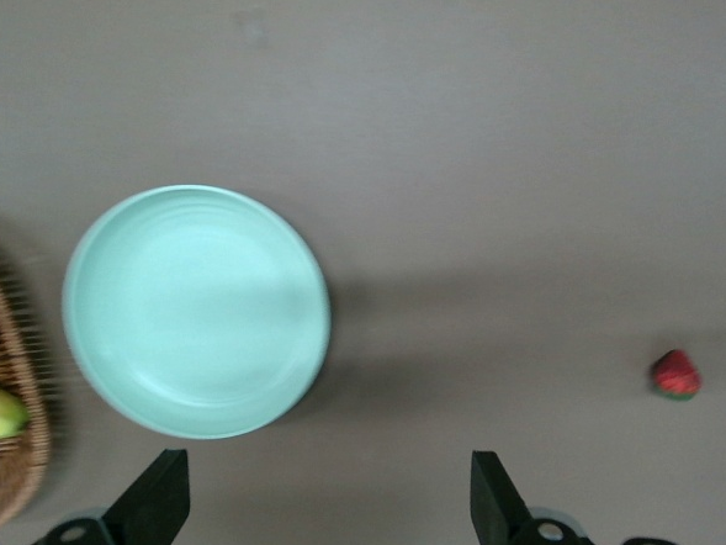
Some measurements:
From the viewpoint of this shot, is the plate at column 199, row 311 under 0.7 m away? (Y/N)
Y
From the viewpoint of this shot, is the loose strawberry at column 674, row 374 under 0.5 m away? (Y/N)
Y
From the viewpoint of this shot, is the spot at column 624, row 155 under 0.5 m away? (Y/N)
Y
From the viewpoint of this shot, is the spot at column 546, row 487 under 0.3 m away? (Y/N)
N
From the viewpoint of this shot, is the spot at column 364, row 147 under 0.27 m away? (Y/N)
N
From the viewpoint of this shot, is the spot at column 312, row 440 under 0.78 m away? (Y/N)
Y
